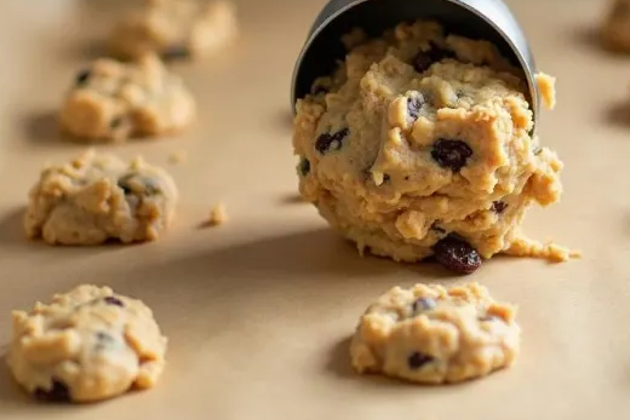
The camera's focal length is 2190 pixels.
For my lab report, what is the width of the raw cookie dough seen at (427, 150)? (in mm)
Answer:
58 mm
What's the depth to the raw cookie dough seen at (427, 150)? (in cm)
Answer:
Roughly 52.4 cm from the viewpoint.
